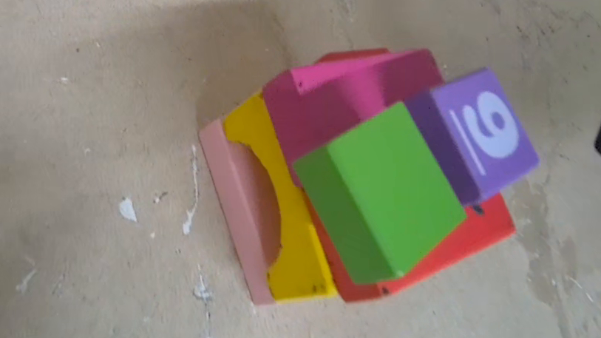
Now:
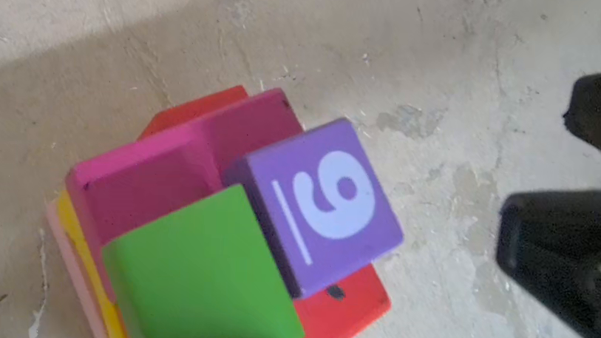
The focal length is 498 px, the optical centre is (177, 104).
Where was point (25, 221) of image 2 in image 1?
[182, 137]
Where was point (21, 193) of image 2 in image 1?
[179, 113]
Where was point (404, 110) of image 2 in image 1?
hidden
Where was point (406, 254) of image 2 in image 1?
hidden
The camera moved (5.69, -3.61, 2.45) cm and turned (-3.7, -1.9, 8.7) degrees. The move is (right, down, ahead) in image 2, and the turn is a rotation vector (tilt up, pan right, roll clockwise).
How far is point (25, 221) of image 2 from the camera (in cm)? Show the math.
In image 1: (182, 137)
Lens distortion: small, but non-square pixels can throw off triangulation
Estimated depth ≈ 15.8 cm
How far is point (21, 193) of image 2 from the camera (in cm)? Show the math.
In image 1: (179, 113)
Lens distortion: small
With the camera's turn undone = (179, 113) rotated by (3.7, 1.9, -8.7) degrees = (194, 79)
Disparity in x = 194 − 21 = 173 px
Pixels from centre = 194 − 177 = 17 px
Depth = (focal length × move right − pixels from centre × move ahead) / disparity = (498 × 5.69 − 17 × 2.45) / 173 = (2833.62 − 41.65) / 173 = 2791.97 / 173 = 16.1 cm
